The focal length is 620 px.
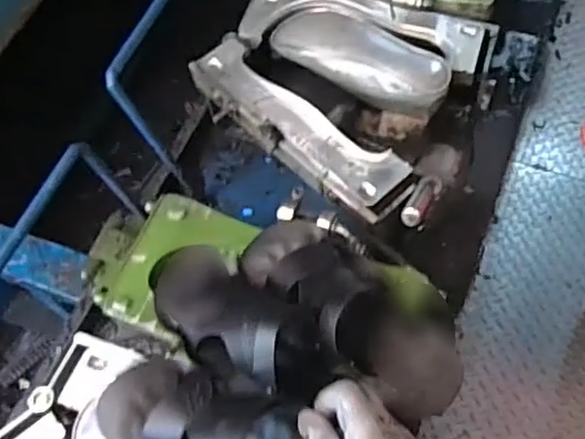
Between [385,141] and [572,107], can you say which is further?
[572,107]

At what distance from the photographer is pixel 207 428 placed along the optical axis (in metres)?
0.56

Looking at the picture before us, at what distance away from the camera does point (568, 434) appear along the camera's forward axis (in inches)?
53.52

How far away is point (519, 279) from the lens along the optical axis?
62.76 inches

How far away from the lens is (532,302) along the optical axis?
154.9cm

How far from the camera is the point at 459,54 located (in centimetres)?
90.4

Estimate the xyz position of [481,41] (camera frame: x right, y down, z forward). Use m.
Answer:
(0.278, -0.253, 0.919)

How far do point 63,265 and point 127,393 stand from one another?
52.6cm

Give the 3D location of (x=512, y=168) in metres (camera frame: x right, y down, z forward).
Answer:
(0.641, -0.141, 1.769)

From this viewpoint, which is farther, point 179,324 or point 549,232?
point 549,232

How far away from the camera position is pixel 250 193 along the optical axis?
1.01 meters

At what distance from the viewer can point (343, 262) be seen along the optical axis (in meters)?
0.69

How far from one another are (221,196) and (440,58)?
0.39 meters

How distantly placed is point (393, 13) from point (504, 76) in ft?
0.85

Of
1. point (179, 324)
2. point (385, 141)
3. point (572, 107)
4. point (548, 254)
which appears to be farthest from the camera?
point (572, 107)

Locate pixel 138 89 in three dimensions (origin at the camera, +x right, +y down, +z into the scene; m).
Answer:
(-0.503, -0.421, 2.248)

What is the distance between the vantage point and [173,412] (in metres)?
0.60

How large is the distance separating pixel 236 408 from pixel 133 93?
184.2 cm

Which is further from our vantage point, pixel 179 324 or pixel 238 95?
pixel 238 95

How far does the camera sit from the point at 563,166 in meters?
1.76

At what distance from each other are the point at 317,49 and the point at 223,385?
50.4 centimetres

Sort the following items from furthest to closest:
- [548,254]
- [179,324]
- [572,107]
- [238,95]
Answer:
[572,107] > [548,254] > [238,95] > [179,324]

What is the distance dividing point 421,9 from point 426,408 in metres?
0.60
